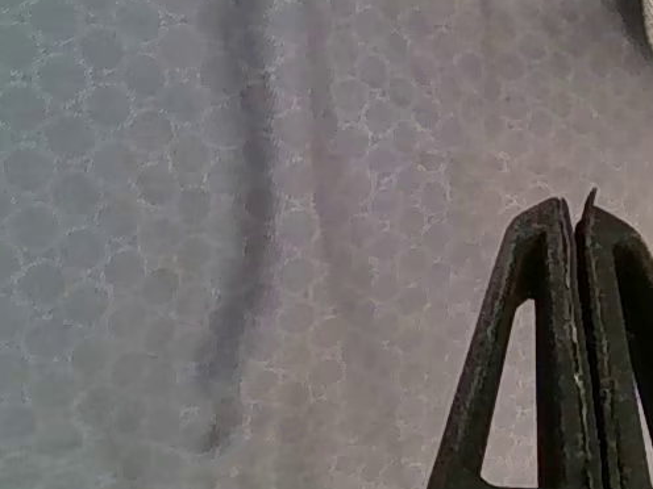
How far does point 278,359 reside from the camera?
0.186m

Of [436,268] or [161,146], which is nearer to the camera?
[161,146]

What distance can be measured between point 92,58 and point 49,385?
0.189 feet

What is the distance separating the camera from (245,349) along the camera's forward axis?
0.595 ft

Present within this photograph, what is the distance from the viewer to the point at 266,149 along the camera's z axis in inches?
6.89

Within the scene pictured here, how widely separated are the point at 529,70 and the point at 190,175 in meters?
0.088

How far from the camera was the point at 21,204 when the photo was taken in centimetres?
15.5

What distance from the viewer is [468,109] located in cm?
19.9

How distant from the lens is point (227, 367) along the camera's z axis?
18.0cm

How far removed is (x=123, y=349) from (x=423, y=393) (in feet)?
0.250

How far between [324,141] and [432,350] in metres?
0.060

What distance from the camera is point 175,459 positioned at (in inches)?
7.04

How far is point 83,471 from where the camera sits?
0.555 ft

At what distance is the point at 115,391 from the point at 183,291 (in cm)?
2.2

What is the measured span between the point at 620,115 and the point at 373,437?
0.106 m

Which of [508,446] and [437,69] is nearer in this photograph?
[437,69]

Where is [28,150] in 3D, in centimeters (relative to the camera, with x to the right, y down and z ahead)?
(-4.8, -1.6, 15.4)

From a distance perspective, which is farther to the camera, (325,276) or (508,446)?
(508,446)

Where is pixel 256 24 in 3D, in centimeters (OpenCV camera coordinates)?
(-1.3, -4.2, 16.9)

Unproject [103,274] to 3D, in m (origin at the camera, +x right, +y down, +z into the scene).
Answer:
(-0.039, 0.005, 0.164)

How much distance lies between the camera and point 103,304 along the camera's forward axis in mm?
165
